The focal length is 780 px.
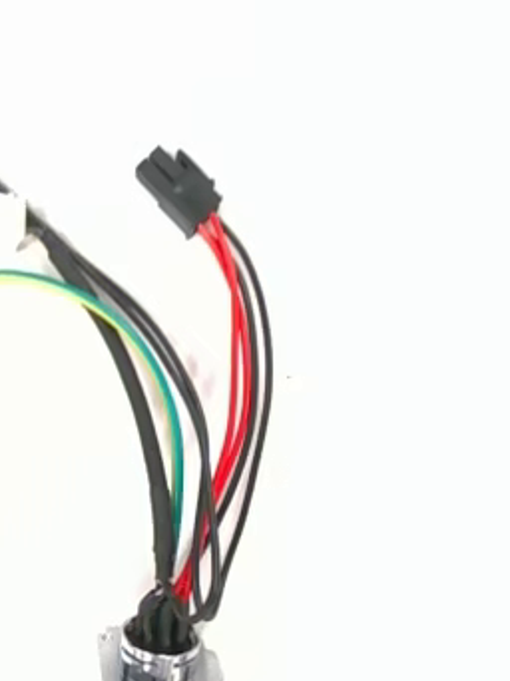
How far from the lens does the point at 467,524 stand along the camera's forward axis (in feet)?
0.806

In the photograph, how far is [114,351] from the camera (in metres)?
0.227

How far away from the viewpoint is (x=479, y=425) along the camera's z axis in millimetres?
252

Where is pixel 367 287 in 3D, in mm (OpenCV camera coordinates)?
(35, -16, 252)

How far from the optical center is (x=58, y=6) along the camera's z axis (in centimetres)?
24.8

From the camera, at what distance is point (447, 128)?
10.45 inches

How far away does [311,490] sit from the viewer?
23.8 cm

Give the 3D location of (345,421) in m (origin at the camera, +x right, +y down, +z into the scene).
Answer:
(0.028, 0.025, 0.244)

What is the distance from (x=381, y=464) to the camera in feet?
0.799

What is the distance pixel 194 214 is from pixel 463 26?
0.362ft

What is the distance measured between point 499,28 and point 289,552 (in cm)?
18.3

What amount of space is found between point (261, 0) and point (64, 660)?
211mm

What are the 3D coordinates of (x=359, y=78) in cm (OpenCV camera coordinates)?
(3.3, -8.1, 26.2)

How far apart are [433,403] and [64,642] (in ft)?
0.442

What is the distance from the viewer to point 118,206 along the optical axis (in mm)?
241

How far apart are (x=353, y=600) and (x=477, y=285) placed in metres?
0.108

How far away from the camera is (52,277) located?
0.233m

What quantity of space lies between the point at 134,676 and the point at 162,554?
1.38 inches
